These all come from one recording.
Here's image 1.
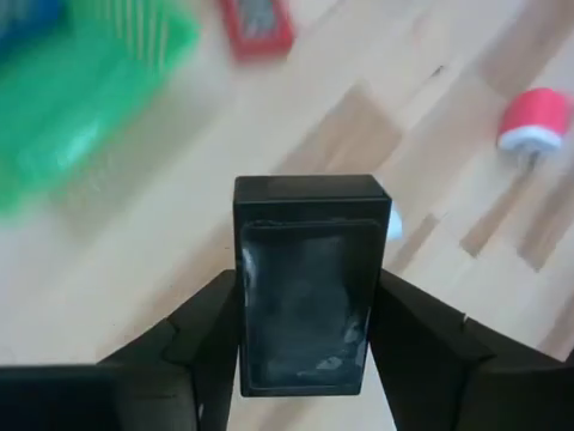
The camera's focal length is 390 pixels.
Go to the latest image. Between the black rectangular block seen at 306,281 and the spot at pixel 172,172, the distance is 15.4 centimeters.
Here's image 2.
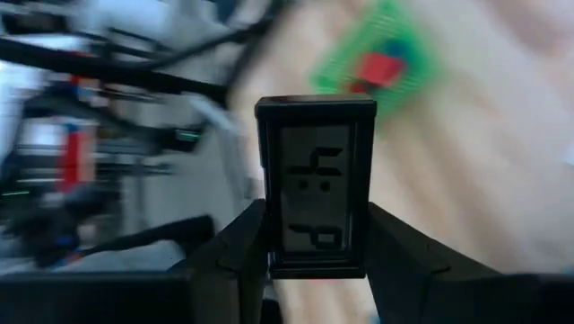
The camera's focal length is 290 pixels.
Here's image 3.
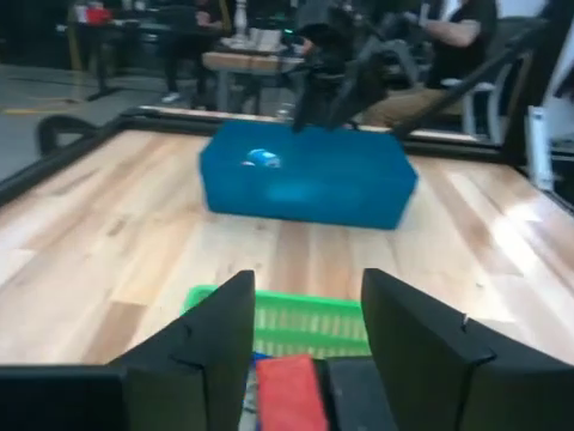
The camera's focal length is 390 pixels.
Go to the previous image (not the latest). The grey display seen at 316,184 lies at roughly 9.1 centimeters from the camera.
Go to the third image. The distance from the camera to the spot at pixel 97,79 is 465.3 centimeters.
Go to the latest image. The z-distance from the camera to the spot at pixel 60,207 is 46.3 centimeters.
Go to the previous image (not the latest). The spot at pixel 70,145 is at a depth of 302.3 centimeters.
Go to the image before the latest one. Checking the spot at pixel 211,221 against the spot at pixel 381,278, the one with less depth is the spot at pixel 381,278.
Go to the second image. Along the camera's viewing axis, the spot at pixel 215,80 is 74.2 centimeters out.
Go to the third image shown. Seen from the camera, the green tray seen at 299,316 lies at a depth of 26.5 centimeters.
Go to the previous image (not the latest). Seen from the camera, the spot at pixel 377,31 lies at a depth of 37.5 centimeters.
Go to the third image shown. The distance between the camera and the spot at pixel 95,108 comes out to 396.3 centimeters.
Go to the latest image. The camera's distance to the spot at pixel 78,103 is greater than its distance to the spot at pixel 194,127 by 326.3 centimeters.
